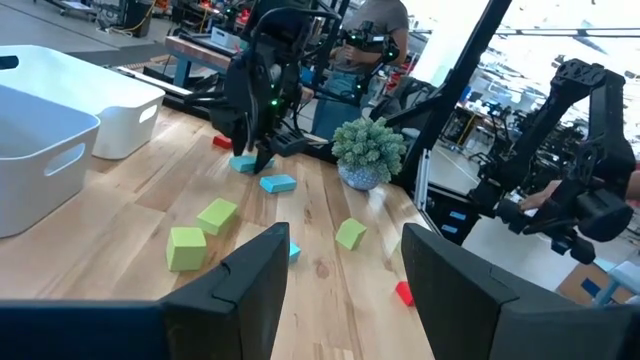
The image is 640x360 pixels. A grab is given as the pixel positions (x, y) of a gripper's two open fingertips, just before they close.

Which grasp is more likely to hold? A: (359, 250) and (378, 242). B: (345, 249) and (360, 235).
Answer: B

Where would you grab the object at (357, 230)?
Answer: [[331, 224], [368, 252]]

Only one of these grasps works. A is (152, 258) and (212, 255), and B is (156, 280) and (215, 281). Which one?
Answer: A

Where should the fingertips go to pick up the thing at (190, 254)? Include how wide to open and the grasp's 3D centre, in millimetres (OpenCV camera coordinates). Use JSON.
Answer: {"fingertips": [[155, 254], [209, 255]], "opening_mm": 53, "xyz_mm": [-140, 73, 327]}

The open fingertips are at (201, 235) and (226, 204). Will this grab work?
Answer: Yes

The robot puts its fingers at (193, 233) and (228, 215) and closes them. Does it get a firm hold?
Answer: No

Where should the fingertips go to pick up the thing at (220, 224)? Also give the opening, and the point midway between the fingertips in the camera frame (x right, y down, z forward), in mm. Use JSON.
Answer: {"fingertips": [[198, 210], [236, 227]], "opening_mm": 52, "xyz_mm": [-132, 45, 408]}

